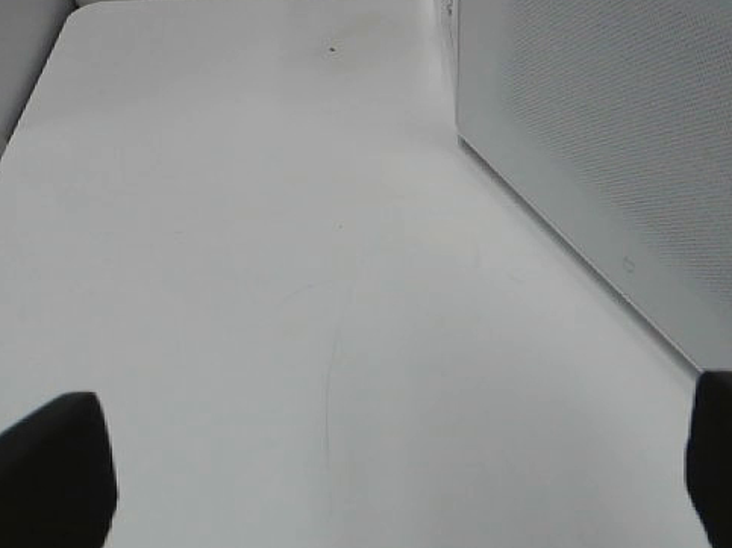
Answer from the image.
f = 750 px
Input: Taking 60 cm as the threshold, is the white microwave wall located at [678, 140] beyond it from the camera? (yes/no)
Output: no
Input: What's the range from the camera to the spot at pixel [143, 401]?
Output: 42.3 cm
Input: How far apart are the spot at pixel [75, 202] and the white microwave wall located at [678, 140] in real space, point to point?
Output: 40.3 cm
